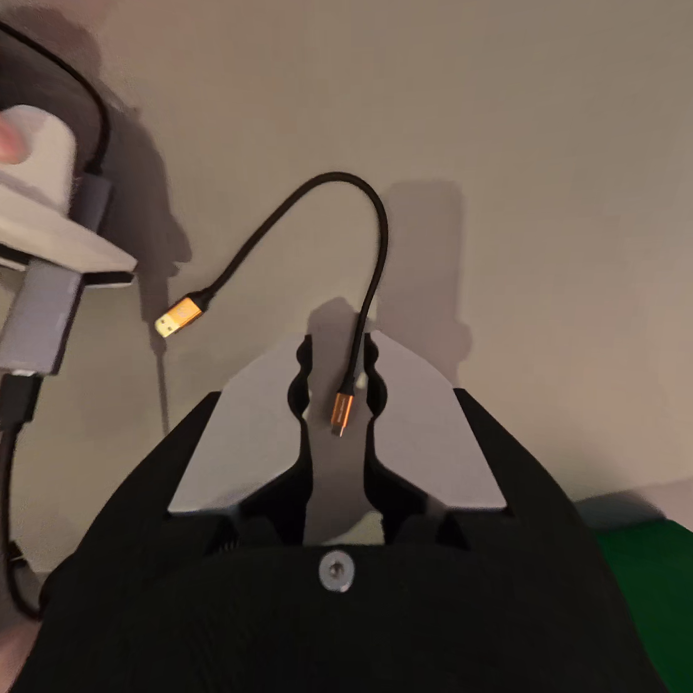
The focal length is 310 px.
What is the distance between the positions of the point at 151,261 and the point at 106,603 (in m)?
0.208

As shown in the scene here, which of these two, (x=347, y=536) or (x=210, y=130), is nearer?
(x=210, y=130)

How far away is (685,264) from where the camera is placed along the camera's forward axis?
0.579ft

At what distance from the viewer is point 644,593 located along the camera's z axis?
0.154 meters

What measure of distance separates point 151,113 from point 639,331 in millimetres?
320

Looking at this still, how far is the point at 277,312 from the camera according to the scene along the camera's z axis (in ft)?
0.666

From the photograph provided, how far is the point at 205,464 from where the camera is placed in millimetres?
71

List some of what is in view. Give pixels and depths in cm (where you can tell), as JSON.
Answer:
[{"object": "short black cable", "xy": [381, 213]}, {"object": "grey table", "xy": [532, 185], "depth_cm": 17.9}, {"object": "hub", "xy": [40, 321], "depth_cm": 13.8}]

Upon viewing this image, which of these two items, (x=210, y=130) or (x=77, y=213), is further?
(x=210, y=130)

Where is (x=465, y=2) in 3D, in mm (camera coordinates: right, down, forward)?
(62, -182, 172)

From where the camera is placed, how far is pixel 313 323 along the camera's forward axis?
20.2cm

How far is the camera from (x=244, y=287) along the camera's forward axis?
0.203 metres

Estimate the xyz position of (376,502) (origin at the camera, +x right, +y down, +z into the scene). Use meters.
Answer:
(0.007, 0.038, 0.074)

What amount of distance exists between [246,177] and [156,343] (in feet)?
0.411

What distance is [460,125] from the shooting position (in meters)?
0.179

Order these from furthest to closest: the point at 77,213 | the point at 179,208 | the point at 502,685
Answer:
the point at 179,208 → the point at 77,213 → the point at 502,685

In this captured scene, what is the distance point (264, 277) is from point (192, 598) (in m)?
0.178

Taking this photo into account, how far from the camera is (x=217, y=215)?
19.9cm
